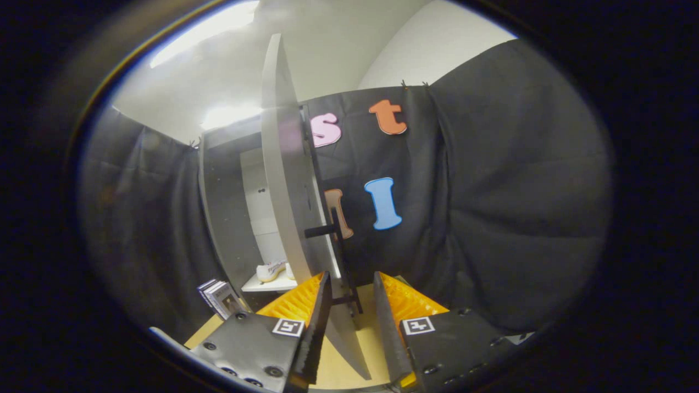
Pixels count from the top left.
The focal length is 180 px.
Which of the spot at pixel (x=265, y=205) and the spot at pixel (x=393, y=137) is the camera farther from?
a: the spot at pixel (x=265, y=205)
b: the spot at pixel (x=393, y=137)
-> b
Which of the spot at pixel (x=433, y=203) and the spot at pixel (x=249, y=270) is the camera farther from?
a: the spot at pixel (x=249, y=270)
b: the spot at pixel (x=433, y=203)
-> b
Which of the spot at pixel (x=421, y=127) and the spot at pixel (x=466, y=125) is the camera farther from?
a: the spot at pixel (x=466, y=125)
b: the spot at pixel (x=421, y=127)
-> b
